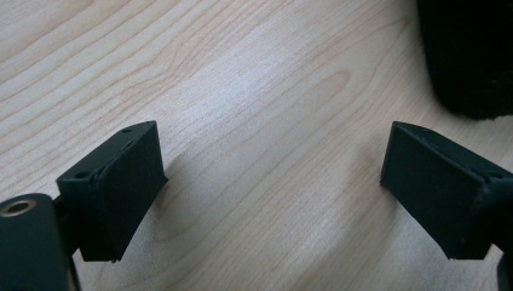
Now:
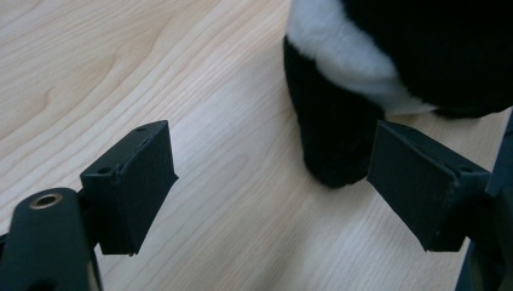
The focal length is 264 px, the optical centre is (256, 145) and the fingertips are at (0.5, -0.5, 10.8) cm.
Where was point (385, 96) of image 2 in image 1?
out of view
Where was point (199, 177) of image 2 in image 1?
[284, 95]
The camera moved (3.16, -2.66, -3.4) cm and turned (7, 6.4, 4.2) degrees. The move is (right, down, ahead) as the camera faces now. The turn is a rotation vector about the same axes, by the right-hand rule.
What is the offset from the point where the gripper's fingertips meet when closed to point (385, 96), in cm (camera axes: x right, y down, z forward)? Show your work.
Match in image 1: out of view, so can't triangulate
Depth by eye ≈ 14.6 cm
Right of the camera = (x - centre x) · depth / focal length = (385 - 256) · 14.6 / 264 = 7.1 cm
Down from the camera = (y - centre y) · depth / focal length = (96 - 145) · 14.6 / 264 = -2.7 cm
Offset = (right, down, depth) - fingertips = (7.1, -2.7, 14.6) - (0.5, -0.5, 10.8) = (6.6, -2.2, 3.8) cm
Between the fingers? no
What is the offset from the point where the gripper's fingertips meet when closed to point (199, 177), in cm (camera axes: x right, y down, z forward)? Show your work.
Match in image 1: (284, 95)
Lens distortion: small
With the camera's turn undone = (284, 95) rotated by (-7, -6.4, -4.2) degrees = (252, 127)
Shift in x = 252 - 199 = 53 px
Pixels from centre = 252 - 256 = -4 px
Depth = (focal length · move right - pixels from centre · move ahead) / shift = (264 · 3.16 - (-4) · (-3.4)) / 53 = (834.24 - 13.6) / 53 = 820.64 / 53 = 15.5 cm
Right of the camera = (x - centre x) · depth / focal length = (199 - 256) · 15.5 / 264 = -3.3 cm
Down from the camera = (y - centre y) · depth / focal length = (177 - 145) · 15.5 / 264 = 1.9 cm
Offset = (right, down, depth) - fingertips = (-3.3, 1.9, 15.5) - (0.5, -0.5, 10.8) = (-3.8, 2.4, 4.7) cm
Between the fingers? no
